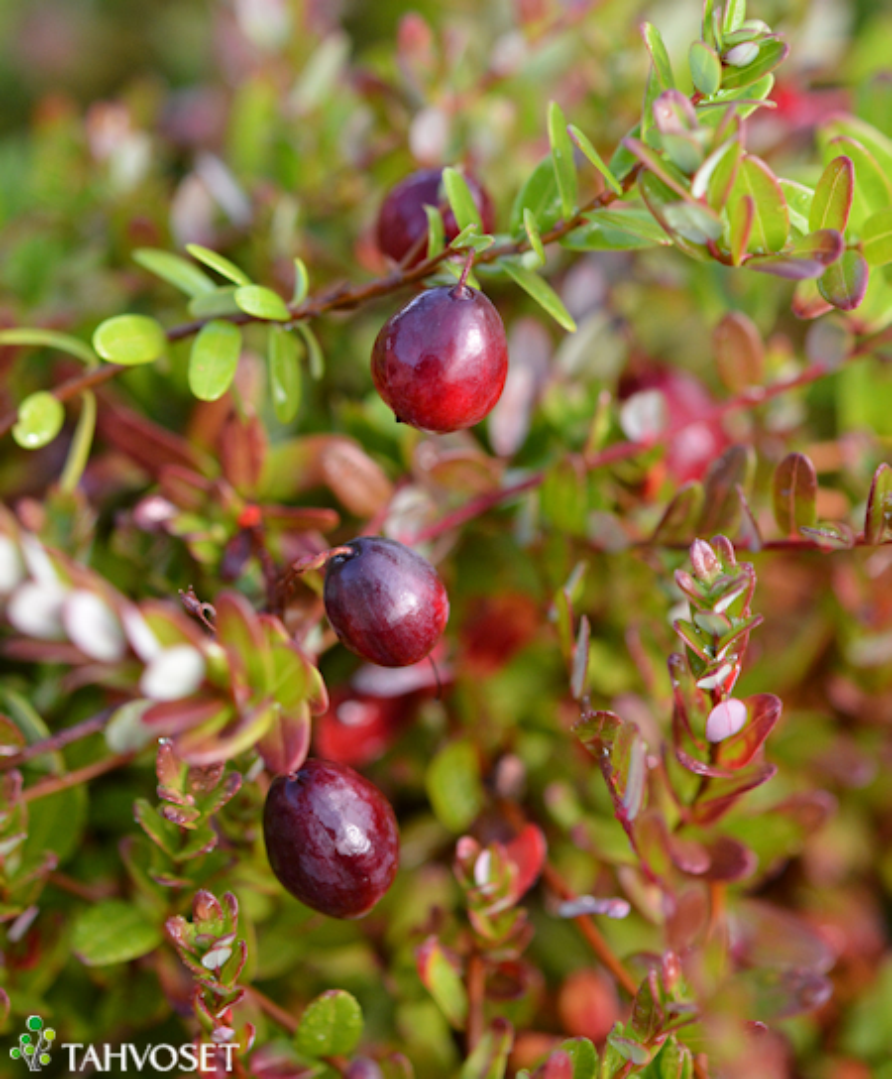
What is the distance between the camera and the ripe cranberry near (332, 838)? Estimated at 15.2 cm.
What's the depth to the red-tinged leaf near (617, 758)? Maybe 16.1 cm.
How far away does the small oval leaf near (215, 359) sit from the point where this was shot? It's about 16.8 cm away.
How far back from the lens is the reddish leaf near (795, 494)? The depth is 17.4 cm.
